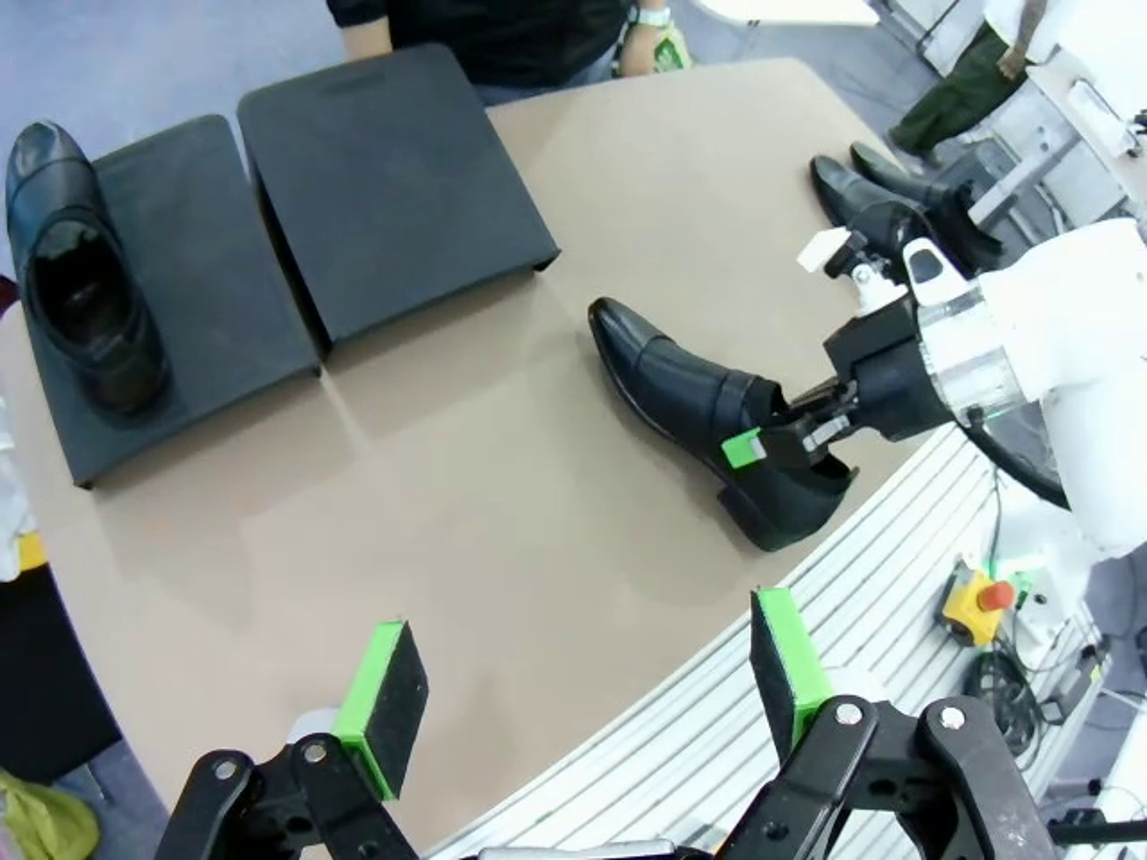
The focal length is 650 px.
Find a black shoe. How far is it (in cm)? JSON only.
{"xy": [699, 402], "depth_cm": 51.2}
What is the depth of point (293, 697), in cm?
41.9
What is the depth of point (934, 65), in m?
3.025
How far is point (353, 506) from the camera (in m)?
0.485
